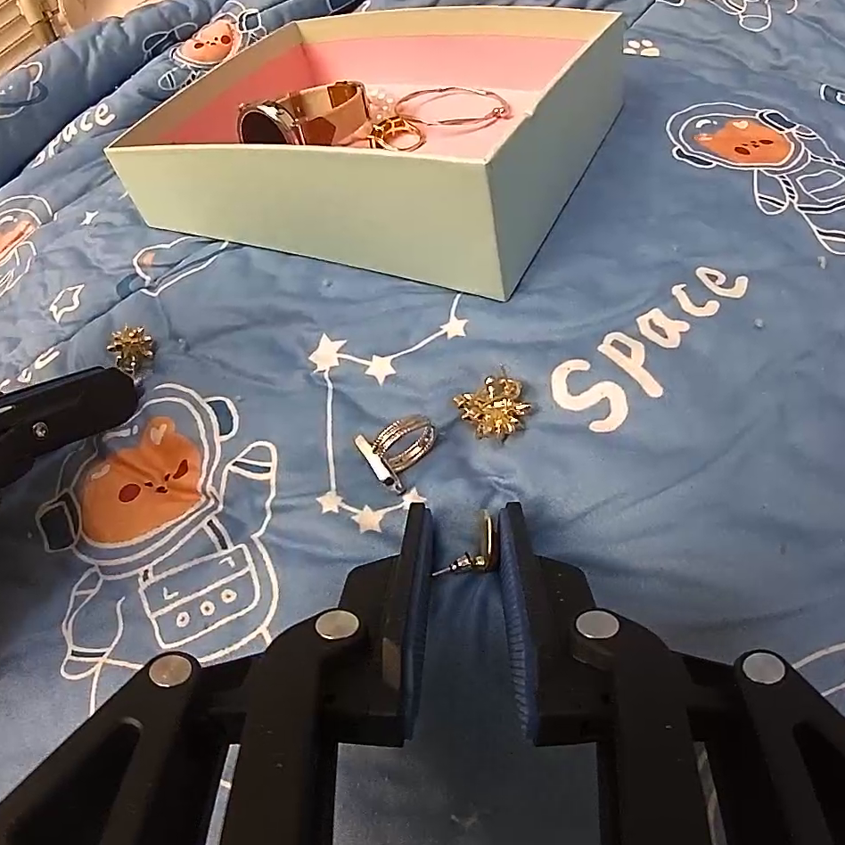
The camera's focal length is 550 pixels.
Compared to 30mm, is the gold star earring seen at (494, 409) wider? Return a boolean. False
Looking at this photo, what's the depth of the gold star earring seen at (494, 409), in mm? 140mm.
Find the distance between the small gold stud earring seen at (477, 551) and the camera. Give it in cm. 11.9cm.
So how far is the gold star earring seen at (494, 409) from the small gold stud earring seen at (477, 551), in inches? 1.5in.
